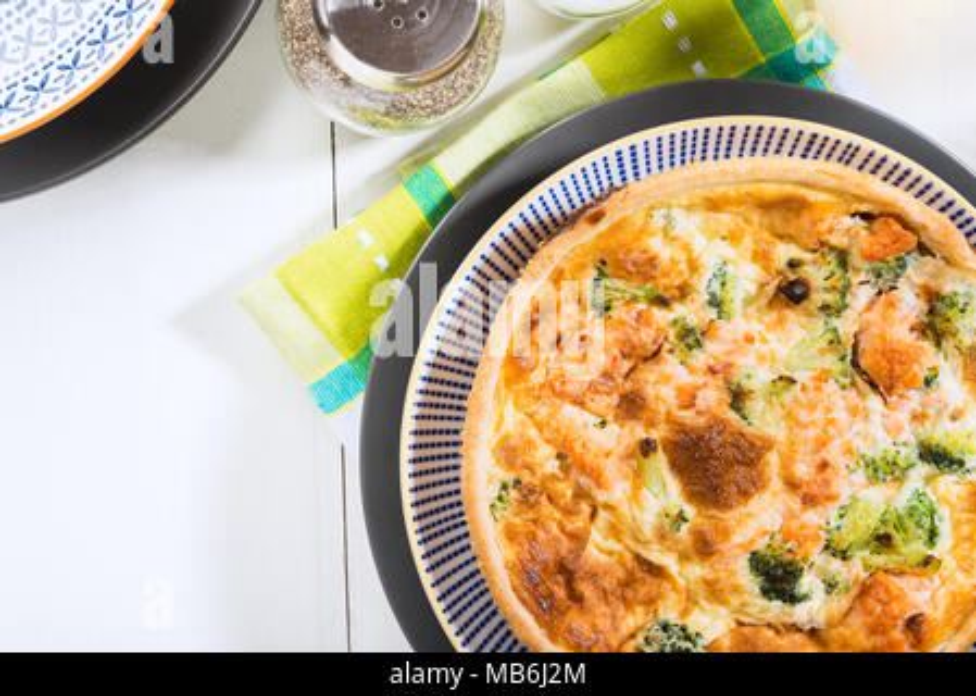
Prompt: I'm about to grab the salmon piece at pixel (885, 618). How wide is it? Roughly is fine.
Response: Around 0.03 meters

Prompt: How long is the broccoli floret at pixel (887, 533) at its longest point? Roughly is fine.
Response: Around 0.04 meters

Prompt: I need the length of the salmon piece at pixel (885, 618). Roughly is fine.
Response: Around 0.04 meters

Prompt: Camera distance of the salmon piece at pixel (885, 618)? Roughly is fine.
Response: Around 0.56 meters

